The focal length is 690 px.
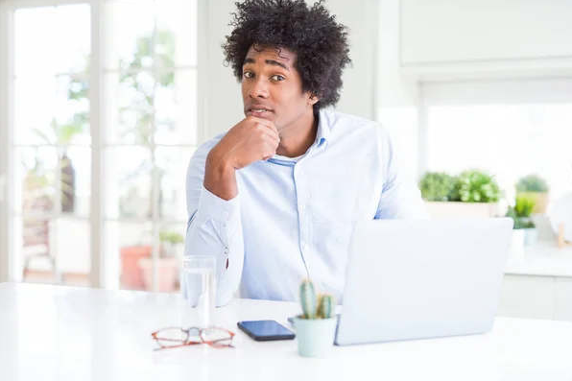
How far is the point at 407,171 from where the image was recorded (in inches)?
85.1

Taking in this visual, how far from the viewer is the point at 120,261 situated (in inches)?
154

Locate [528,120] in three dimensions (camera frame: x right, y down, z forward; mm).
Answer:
(1196, -346, 3396)

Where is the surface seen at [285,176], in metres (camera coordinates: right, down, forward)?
(0.00, -0.04, 2.02)

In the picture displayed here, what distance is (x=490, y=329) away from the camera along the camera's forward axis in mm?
1410

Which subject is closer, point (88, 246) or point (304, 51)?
point (304, 51)

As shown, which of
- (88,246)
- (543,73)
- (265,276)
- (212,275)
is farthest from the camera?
(88,246)

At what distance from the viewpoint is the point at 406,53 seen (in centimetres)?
298

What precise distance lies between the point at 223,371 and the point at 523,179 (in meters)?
2.63

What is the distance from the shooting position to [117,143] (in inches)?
150

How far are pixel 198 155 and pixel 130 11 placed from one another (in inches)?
95.9

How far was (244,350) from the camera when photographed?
49.5 inches

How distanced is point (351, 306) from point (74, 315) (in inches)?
26.8

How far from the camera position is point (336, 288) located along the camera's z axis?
1930 mm

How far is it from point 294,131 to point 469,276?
94 cm

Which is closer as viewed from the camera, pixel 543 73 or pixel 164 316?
pixel 164 316

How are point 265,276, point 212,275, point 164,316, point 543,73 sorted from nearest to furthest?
point 212,275, point 164,316, point 265,276, point 543,73

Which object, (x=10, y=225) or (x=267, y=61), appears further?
(x=10, y=225)

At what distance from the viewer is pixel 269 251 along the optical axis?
6.32 ft

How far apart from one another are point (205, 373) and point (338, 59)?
140cm

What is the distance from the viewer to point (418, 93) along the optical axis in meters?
3.50

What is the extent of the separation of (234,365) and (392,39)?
2133 mm

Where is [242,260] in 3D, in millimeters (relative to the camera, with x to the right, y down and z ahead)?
(-117, 188, 1846)
